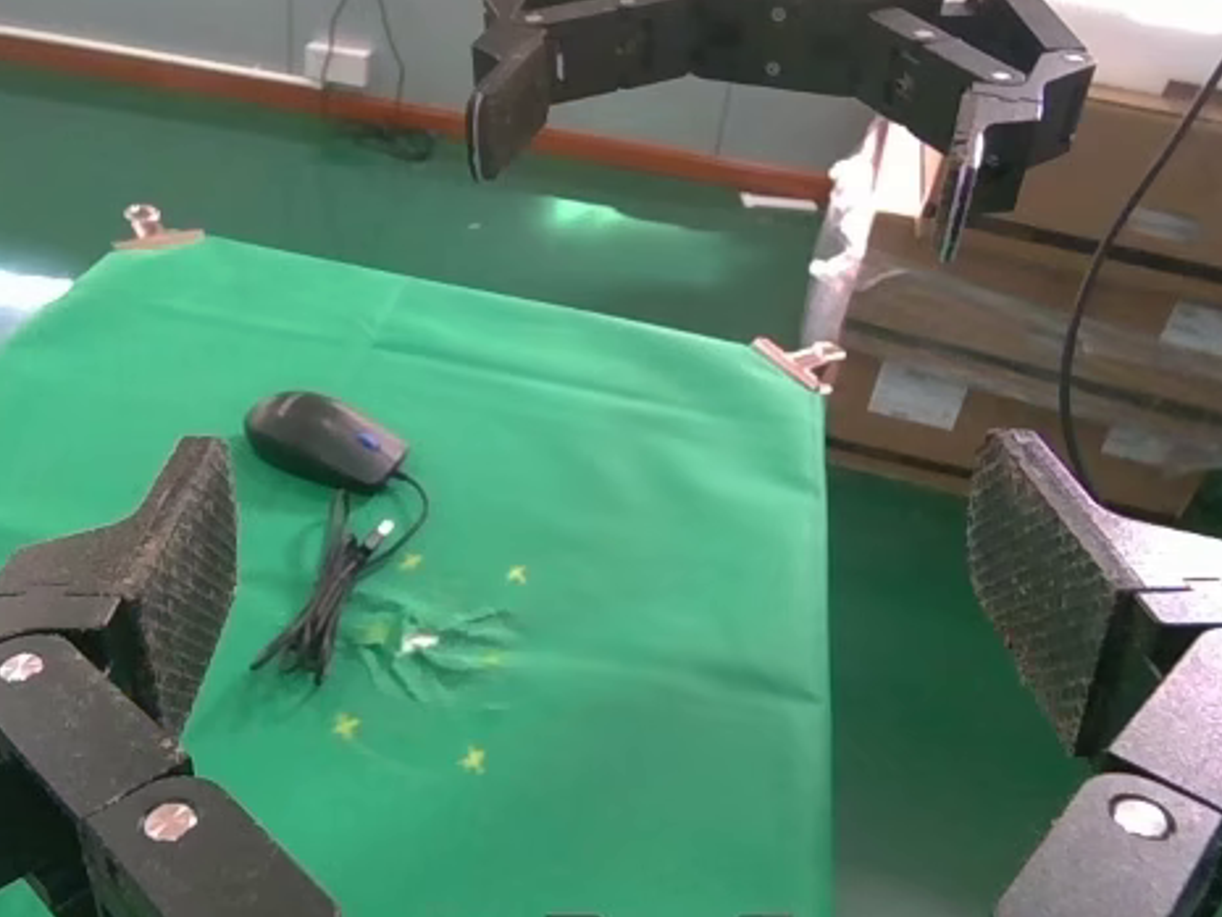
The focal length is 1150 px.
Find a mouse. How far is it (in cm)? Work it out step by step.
Position in the image: (311, 434)
Edges: (250, 411), (397, 469)
Apparent size = √((397 - 250)² + (469 - 411)²) = 158 px
Real size ≈ 10.2 cm
Depth = focal length × real size / apparent size = 1150 × 10.2 / 158 = 74.2 cm
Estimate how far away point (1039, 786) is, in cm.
153.4
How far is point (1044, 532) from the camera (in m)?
0.136
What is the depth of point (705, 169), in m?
3.081
